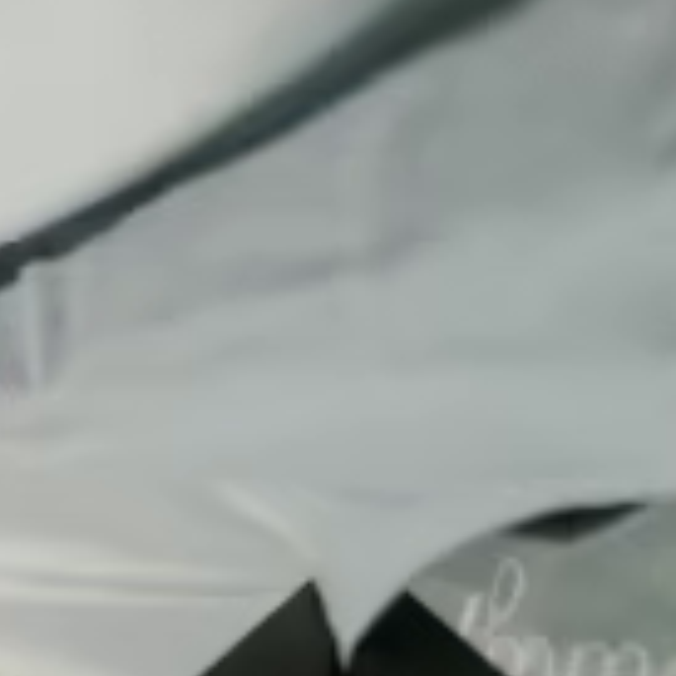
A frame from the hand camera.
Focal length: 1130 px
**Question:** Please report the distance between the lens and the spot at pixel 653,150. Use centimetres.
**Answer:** 22.5 cm

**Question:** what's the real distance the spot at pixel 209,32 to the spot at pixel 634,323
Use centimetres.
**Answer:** 14.1 cm

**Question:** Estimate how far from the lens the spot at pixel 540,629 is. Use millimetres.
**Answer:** 288 mm

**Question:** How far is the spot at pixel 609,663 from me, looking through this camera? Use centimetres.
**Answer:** 27.4 cm

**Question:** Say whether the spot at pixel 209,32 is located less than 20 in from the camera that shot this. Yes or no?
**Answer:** yes

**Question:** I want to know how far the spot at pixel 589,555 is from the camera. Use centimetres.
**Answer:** 26.9 cm

